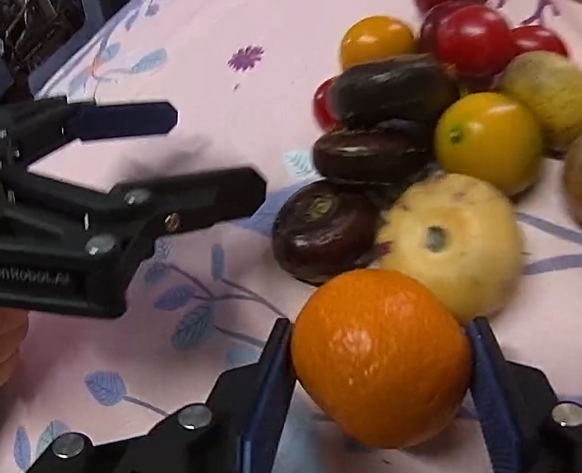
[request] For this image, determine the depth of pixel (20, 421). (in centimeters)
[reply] It's roughly 19.8 centimeters from the lens.
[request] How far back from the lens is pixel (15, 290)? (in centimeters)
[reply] Close to 10.0 centimeters.
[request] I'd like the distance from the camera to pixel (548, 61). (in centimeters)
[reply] 13.4 centimeters from the camera.
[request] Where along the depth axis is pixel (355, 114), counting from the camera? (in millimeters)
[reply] It's 153 millimeters away.
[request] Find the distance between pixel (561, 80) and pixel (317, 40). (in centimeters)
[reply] Roughly 16.8 centimeters in a straight line.
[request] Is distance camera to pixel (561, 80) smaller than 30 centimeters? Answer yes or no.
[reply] yes
